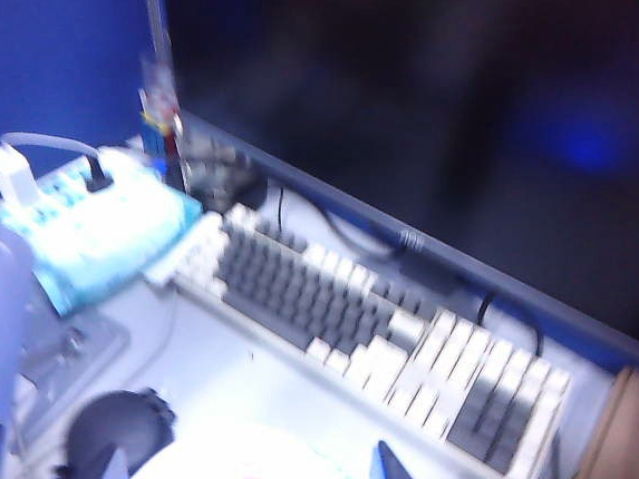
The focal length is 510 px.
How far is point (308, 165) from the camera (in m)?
0.504
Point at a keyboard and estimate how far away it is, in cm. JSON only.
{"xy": [483, 400], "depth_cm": 50.8}
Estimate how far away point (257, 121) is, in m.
0.514
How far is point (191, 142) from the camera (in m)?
0.677
